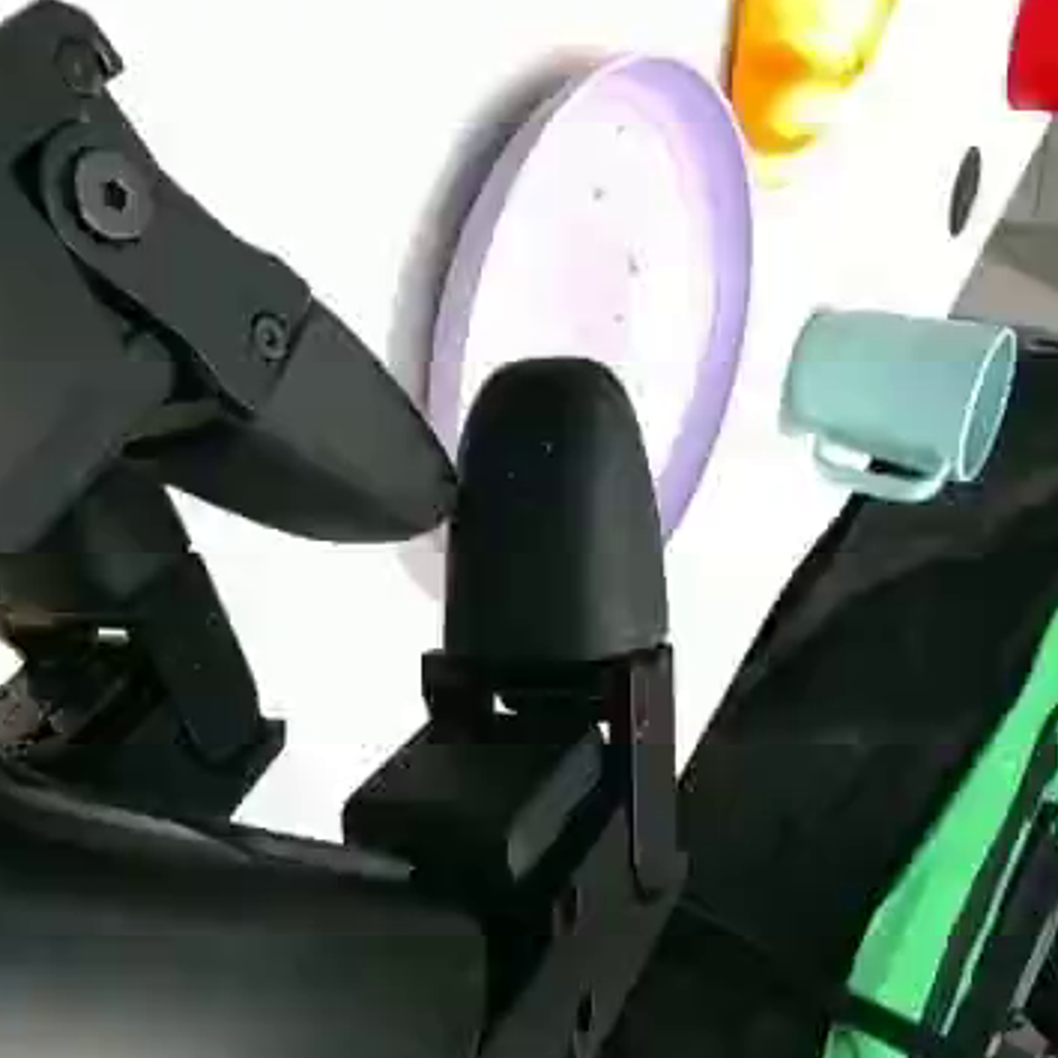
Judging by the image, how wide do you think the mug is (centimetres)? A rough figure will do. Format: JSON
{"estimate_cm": 12}
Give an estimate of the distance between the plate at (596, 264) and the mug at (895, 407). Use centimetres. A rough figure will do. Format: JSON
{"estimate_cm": 23}
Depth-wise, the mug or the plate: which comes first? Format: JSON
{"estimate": "plate"}
